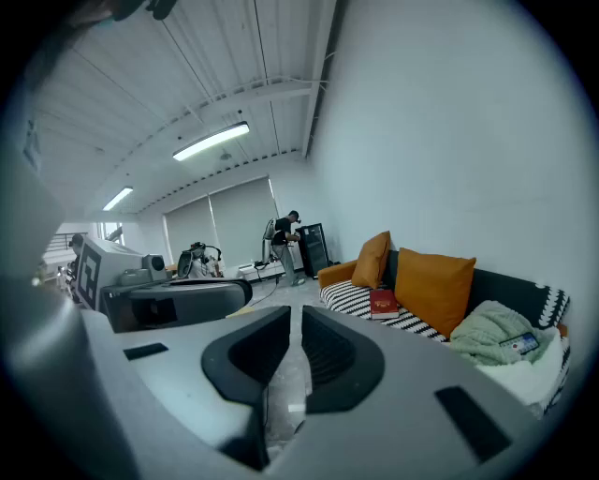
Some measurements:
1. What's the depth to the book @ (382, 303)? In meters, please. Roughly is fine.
0.8 m
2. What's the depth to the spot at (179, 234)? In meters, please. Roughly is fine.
3.3 m
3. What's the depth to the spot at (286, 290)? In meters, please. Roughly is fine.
2.5 m
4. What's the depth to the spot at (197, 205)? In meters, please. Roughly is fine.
3.2 m
